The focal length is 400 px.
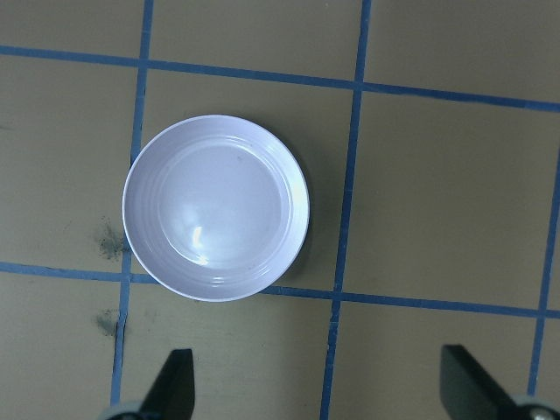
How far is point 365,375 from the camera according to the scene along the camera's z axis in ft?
1.54

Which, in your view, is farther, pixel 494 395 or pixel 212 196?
pixel 212 196

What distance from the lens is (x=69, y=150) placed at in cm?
45.2

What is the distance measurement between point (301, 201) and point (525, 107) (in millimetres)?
280

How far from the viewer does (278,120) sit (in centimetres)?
45.6

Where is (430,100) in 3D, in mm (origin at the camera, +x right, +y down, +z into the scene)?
(165, -122, 459)

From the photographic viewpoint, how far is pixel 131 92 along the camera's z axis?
0.45m

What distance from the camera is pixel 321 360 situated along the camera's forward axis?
1.536ft

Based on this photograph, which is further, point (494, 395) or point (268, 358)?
point (268, 358)

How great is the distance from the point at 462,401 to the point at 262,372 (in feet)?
1.23

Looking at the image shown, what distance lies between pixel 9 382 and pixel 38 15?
41.8 cm

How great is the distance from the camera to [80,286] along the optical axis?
1.505ft

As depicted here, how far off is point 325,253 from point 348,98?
17.7 cm

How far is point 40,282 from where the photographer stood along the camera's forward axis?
1.500ft

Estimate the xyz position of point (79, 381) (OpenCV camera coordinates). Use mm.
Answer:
(-237, 200, 463)

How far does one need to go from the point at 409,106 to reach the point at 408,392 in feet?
1.09

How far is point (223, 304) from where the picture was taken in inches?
18.23

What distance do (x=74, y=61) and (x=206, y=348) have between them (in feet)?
1.17

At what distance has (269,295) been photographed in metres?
0.46

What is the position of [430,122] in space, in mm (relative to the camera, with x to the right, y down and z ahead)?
(166, -96, 460)
